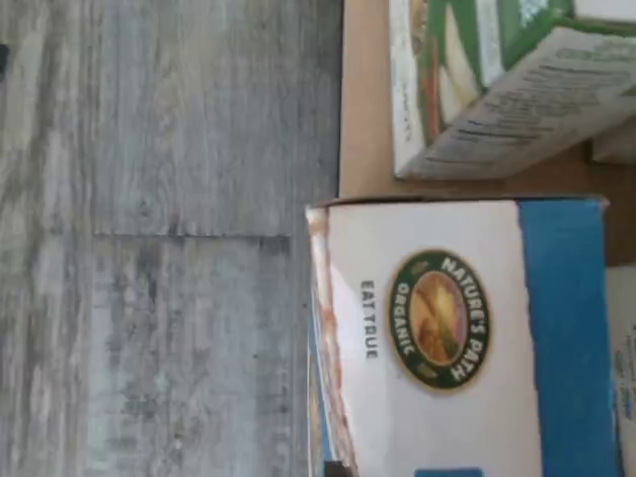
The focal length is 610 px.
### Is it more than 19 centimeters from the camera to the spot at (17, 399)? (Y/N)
Y.

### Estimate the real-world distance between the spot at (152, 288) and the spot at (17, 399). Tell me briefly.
My estimate is 11.2 centimeters.

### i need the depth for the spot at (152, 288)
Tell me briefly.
Approximately 41.1 centimeters.

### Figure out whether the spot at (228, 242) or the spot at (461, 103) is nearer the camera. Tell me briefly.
I'd say the spot at (461, 103).

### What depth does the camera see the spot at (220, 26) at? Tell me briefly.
The spot at (220, 26) sits about 43.0 centimeters away.

